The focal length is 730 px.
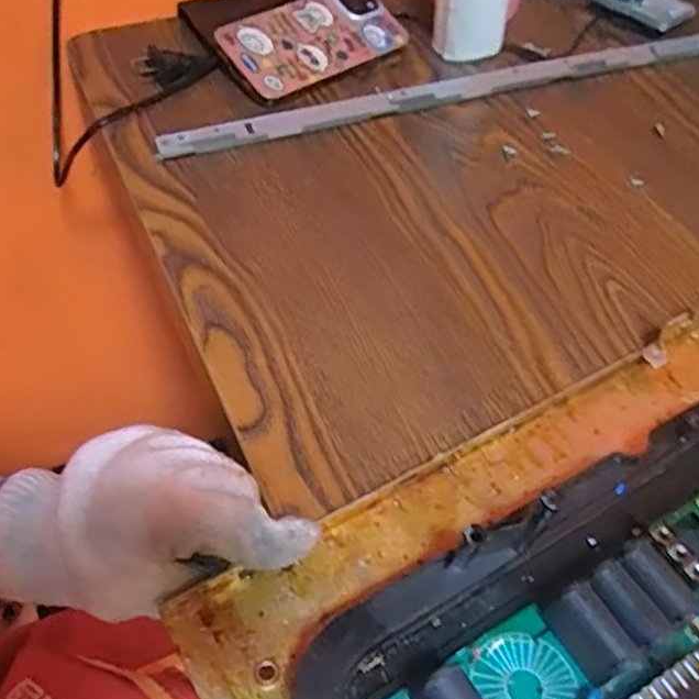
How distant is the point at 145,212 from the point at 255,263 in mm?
79

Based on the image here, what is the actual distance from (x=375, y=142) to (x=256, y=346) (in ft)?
0.630

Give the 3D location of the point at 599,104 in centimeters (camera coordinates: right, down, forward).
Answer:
(18.3, -17.9, 54.6)

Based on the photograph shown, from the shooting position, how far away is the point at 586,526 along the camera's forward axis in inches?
13.04

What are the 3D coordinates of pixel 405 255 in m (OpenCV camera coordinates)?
(0.033, -0.057, 0.445)

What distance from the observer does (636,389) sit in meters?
0.393

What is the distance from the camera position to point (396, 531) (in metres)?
0.333

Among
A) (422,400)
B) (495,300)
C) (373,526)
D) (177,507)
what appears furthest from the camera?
(495,300)

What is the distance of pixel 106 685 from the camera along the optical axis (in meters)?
0.405

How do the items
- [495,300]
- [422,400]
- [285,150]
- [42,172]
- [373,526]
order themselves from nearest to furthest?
1. [373,526]
2. [422,400]
3. [495,300]
4. [285,150]
5. [42,172]

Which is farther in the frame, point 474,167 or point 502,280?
point 474,167

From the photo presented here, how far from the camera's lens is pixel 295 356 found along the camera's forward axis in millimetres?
393

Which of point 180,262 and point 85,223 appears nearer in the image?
point 180,262

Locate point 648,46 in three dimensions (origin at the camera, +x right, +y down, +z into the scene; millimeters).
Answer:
(237, -240, 595)

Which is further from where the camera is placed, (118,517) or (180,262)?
(180,262)

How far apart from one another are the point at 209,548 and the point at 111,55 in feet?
1.367

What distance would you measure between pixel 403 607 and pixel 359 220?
9.82 inches

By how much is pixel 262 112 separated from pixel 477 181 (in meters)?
0.157

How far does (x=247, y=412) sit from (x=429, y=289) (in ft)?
0.444

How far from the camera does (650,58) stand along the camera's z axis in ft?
1.939

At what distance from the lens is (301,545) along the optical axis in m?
0.303

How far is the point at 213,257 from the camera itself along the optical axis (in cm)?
43.6

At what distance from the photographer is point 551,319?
42.3cm
